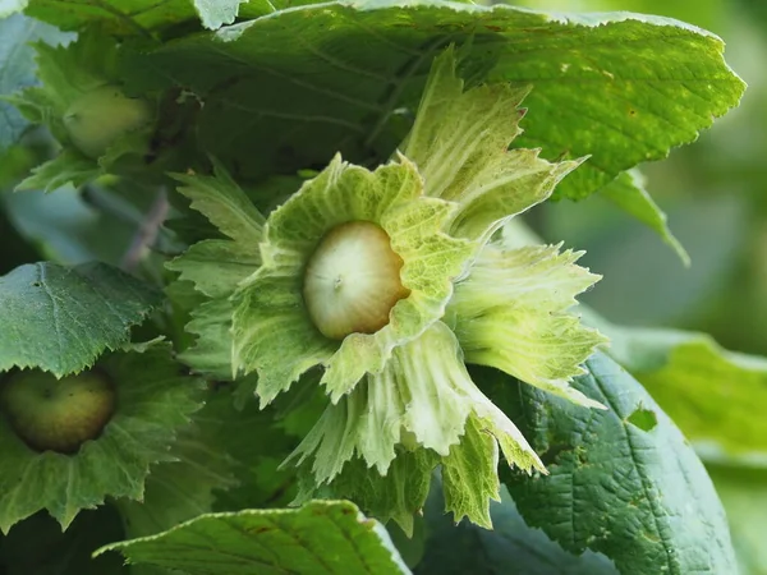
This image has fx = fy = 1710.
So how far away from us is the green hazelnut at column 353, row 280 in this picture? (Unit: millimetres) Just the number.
224
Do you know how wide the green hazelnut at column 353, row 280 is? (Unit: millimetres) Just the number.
16
